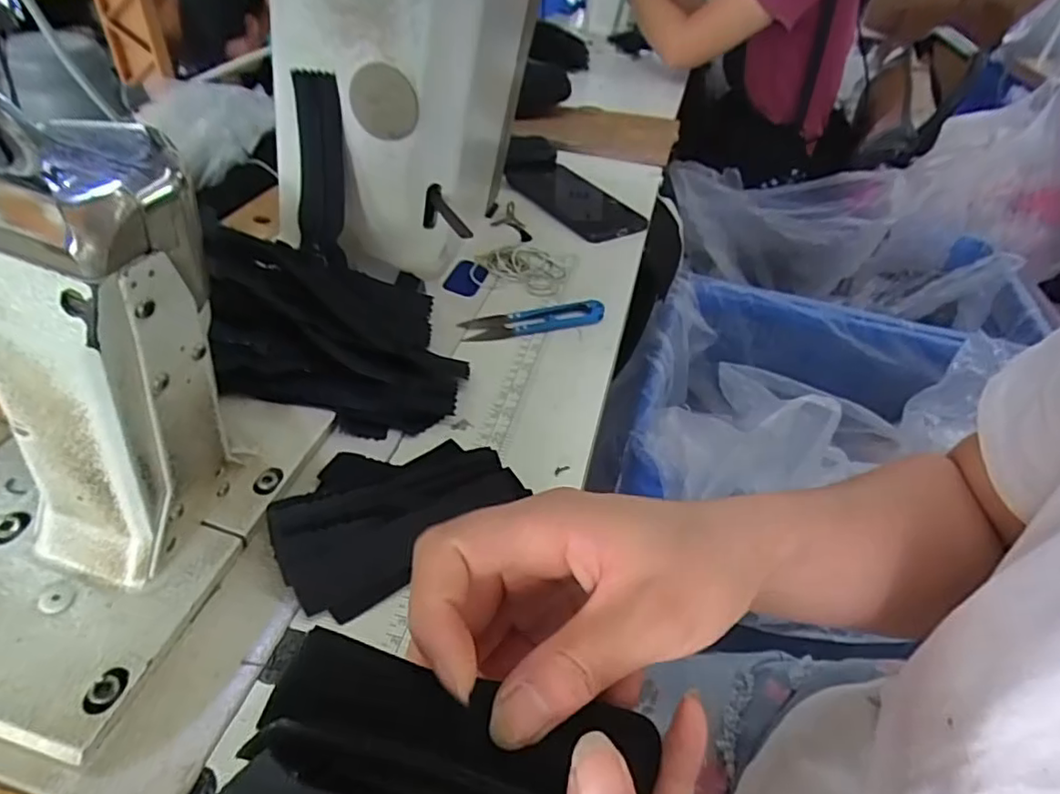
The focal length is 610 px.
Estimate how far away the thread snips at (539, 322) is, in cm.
47.4
